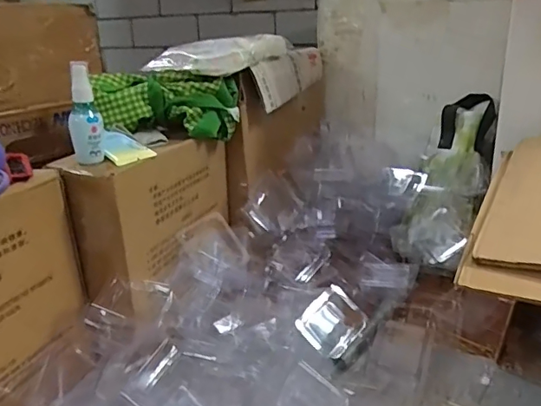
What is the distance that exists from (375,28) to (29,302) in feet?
2.63

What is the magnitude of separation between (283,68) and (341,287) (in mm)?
395

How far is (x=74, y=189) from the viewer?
60.4 centimetres

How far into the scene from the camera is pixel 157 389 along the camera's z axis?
55.0 centimetres

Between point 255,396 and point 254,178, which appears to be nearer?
point 255,396

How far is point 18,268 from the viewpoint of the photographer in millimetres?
549

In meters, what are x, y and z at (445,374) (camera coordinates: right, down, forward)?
(0.221, 0.216, 0.627)

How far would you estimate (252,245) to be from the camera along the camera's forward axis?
791mm

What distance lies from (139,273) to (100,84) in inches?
11.56

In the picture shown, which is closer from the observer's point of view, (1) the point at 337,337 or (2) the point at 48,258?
(2) the point at 48,258

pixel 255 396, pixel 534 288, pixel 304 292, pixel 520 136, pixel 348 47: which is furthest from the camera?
pixel 348 47

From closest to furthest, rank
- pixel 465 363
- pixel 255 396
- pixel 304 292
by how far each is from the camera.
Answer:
pixel 255 396 < pixel 465 363 < pixel 304 292

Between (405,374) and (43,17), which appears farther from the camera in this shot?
(43,17)

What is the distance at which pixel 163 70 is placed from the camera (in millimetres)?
745

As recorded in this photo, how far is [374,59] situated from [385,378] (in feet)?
2.15

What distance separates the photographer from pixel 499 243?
1.758 feet

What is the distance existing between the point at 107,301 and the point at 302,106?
1.870ft

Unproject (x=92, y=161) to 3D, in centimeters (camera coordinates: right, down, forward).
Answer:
(-22.4, -5.2, 62.4)

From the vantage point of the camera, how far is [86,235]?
0.62 m

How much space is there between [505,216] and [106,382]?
49.2 centimetres

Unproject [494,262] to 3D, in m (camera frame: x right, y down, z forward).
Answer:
(0.233, 0.062, 0.515)

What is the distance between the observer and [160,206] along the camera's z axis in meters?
0.67

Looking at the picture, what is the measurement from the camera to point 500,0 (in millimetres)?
895
